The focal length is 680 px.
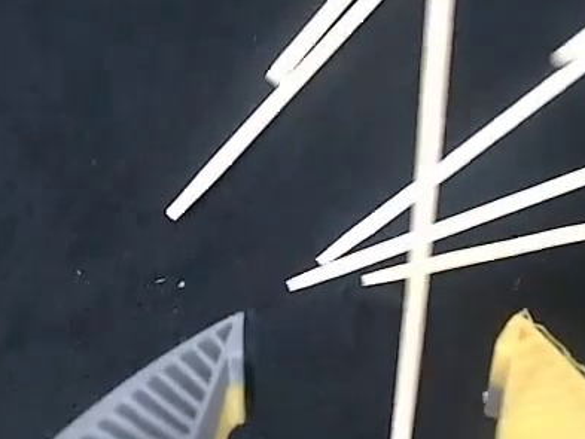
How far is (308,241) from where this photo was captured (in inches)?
8.83

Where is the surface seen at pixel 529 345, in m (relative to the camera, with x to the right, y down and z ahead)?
(0.044, 0.023, 0.126)

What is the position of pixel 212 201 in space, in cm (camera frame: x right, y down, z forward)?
(-2.6, -0.6, 22.1)

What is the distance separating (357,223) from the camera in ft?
0.736

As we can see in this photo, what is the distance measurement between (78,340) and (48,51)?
9.4cm

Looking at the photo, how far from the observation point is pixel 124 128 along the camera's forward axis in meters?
0.217

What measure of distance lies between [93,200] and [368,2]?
109 mm

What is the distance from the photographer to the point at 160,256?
0.731 ft

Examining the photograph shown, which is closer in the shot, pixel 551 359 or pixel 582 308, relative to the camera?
pixel 551 359

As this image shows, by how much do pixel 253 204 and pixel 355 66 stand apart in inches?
2.19

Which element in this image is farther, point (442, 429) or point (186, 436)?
point (442, 429)

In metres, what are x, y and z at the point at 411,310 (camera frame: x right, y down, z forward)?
(0.040, 0.031, 0.229)

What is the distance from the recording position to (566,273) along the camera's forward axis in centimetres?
22.9

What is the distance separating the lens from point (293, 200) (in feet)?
0.731

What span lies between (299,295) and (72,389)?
0.272ft

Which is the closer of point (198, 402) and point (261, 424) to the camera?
point (198, 402)

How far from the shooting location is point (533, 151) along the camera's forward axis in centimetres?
22.6

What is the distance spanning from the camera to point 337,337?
0.229 meters

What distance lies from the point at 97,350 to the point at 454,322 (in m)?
0.121

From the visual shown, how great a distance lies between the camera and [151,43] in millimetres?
215

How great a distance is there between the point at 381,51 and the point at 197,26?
60mm
